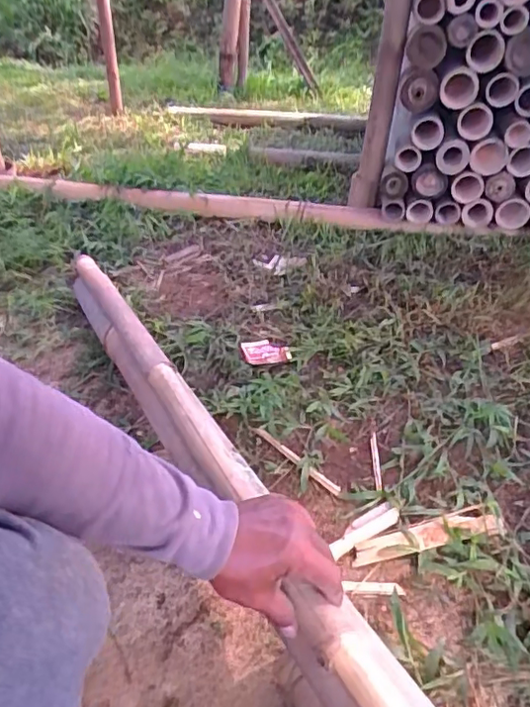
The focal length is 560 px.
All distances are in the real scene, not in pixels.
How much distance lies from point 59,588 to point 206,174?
1659 mm

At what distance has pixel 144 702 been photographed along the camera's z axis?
60.2cm

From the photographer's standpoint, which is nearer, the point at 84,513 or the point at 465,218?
the point at 84,513

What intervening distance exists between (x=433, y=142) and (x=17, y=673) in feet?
4.605

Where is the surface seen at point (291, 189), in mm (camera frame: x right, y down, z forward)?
(86, -535, 1813)

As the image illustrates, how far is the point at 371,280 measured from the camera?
130.3cm

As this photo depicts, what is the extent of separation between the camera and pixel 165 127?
246.8cm

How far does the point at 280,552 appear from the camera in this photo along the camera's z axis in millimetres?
450

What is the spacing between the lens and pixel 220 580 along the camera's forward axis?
0.451m

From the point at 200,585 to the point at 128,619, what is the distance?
0.310 feet

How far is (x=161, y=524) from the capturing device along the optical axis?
41.6cm

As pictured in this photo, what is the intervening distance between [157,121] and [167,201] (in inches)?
43.66

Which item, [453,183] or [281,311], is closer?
[281,311]

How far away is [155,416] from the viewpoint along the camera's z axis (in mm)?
778

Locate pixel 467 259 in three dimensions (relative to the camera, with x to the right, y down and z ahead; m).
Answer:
(0.517, -0.239, 1.419)

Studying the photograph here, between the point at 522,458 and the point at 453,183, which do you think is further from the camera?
the point at 453,183

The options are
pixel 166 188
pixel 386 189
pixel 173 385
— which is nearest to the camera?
pixel 173 385

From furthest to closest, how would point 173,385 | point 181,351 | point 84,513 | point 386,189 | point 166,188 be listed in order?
point 166,188, point 386,189, point 181,351, point 173,385, point 84,513

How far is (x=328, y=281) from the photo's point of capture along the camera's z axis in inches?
50.93

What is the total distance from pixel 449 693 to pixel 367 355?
0.577 meters

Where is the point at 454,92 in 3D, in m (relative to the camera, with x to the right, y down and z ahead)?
(0.472, -0.650, 1.385)

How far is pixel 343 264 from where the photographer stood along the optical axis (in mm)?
1361

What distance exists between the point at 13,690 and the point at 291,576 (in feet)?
0.838
